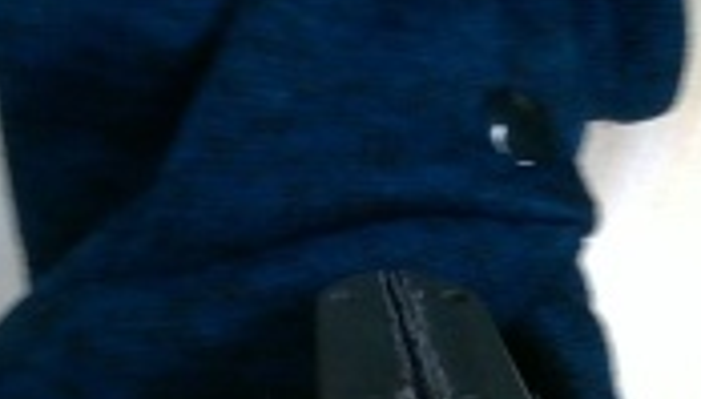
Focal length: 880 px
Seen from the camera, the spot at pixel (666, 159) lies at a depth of 0.228 meters.
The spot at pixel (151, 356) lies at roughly 0.102 meters from the camera.
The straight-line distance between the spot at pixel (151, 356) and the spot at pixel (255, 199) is 0.024 meters.
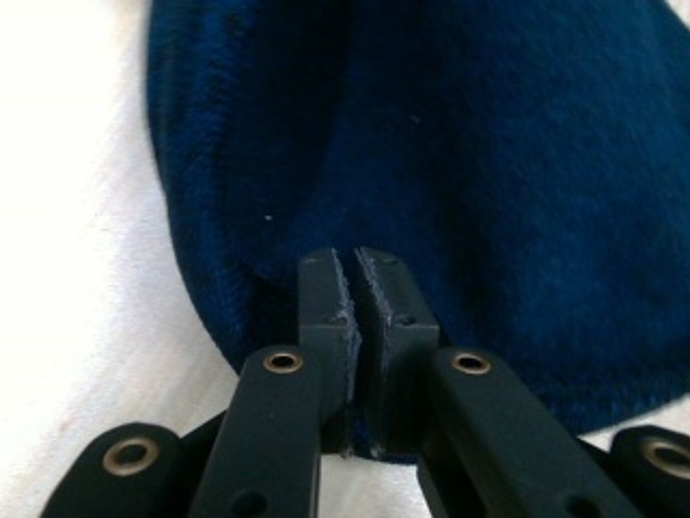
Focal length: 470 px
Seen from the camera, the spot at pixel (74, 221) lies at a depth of 0.114 meters.
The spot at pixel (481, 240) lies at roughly 0.110 meters from the camera.
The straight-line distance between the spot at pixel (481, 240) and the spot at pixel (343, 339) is 0.049 meters.
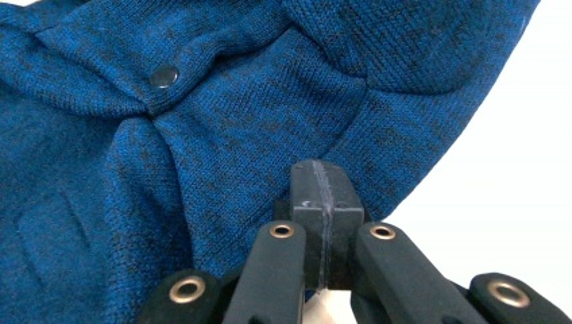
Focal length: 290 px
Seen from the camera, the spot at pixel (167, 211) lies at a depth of 0.096 meters.
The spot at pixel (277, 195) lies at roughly 0.095 meters from the camera.
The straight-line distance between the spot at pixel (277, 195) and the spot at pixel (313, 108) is 0.034 meters.
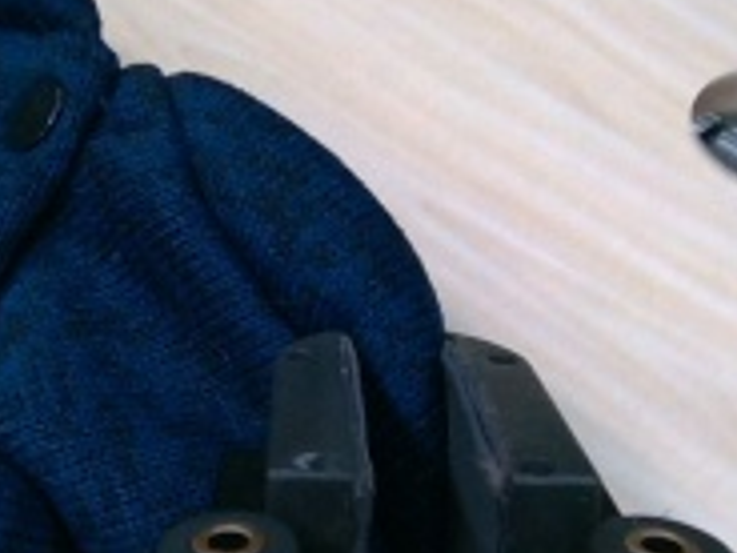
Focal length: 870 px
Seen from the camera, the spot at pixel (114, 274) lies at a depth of 0.107 meters.
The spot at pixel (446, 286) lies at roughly 0.240 meters from the camera.
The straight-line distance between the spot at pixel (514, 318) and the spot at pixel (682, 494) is 0.060 meters.
